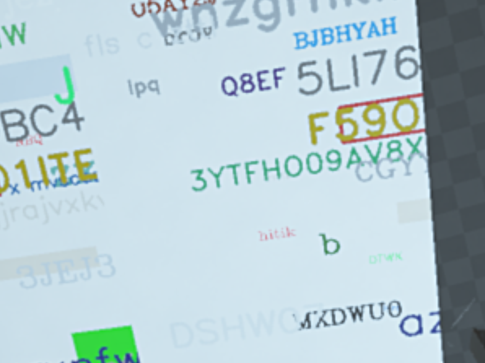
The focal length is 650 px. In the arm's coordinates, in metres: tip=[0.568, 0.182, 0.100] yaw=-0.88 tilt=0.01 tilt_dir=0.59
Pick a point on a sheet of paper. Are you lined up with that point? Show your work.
Sheet of paper: pixel (126, 44)
Where the gripper would land: (204, 116)
Error right in the image ≈ -0.027 m
Error up in the image ≈ 0.027 m
Image right, in the arm's axes = (cos(yaw), sin(yaw)) = (cos(-0.88), sin(-0.88)) = (0.637, -0.771)
Image up, in the arm's axes = (-sin(yaw), cos(yaw)) = (0.771, 0.637)
Move = error right × image right + error up × image up = -0.027 × (0.637, -0.771) + 0.027 × (0.771, 0.637) = (0.004, 0.038) m
Target = tip + move = (0.568, 0.182) + (0.004, 0.038) = (0.572, 0.220) m
Length of the move = √(0.004² + 0.038²) = 0.038 m
Lined up (within 0.02 m)? 0.038 ≥ 0.02, so no
